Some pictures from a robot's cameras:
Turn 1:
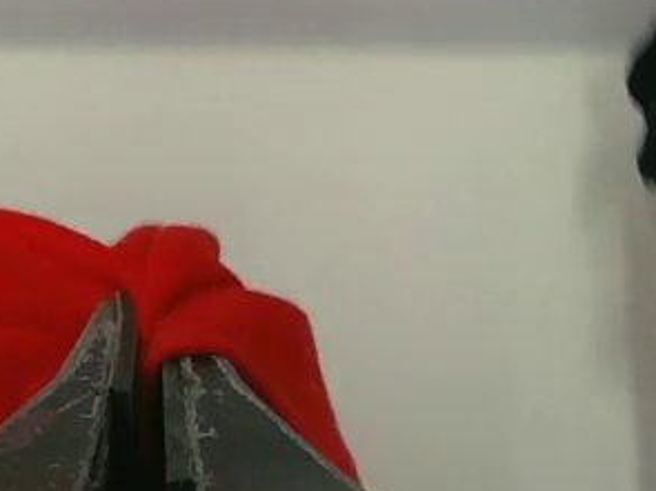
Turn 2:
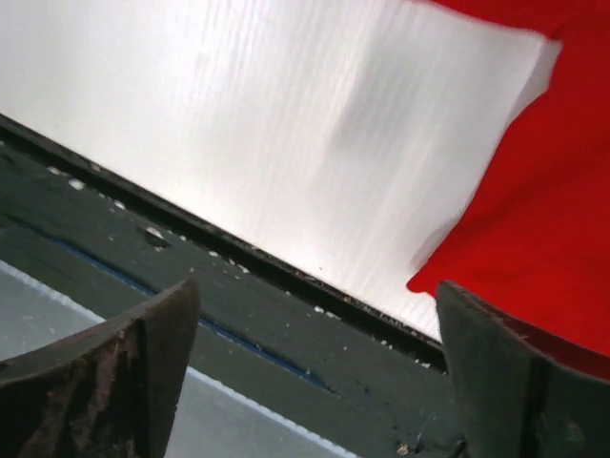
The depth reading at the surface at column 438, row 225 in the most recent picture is 209 mm.
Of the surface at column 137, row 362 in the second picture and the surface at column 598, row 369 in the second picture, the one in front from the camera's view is the surface at column 598, row 369 in the second picture.
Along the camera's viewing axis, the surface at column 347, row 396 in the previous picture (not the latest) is 517 mm out.
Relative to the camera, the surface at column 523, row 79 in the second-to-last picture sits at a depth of 609 mm.
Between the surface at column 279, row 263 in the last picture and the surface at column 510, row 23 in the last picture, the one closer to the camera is the surface at column 510, row 23 in the last picture.
